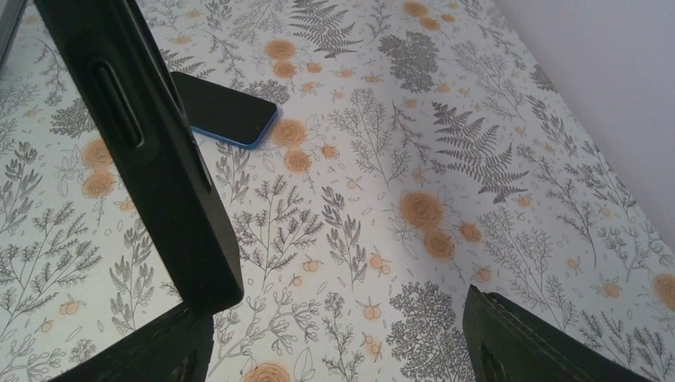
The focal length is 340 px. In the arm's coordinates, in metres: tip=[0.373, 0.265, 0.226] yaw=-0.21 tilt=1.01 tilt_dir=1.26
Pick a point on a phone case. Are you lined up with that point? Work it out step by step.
Phone case: at (99, 31)
Where the gripper would land, going straight down: (305, 373)
Offset right in the image ≈ -0.056 m
Offset up in the image ≈ 0.039 m
Image right, in the arm's axes = (cos(yaw), sin(yaw)) = (cos(-0.21), sin(-0.21)) = (0.978, -0.208)
Image up, in the arm's axes = (-sin(yaw), cos(yaw)) = (0.208, 0.978)
Move = offset right * image right + offset up * image up = -0.056 * (0.978, -0.208) + 0.039 * (0.208, 0.978) = (-0.047, 0.050) m
Goal = tip + move = (0.373, 0.265) + (-0.047, 0.050) = (0.326, 0.315) m
Distance to move = sqrt((-0.047)^2 + 0.050^2) = 0.069 m
Lined up (within 0.02 m)? 0.069 >= 0.02, so no
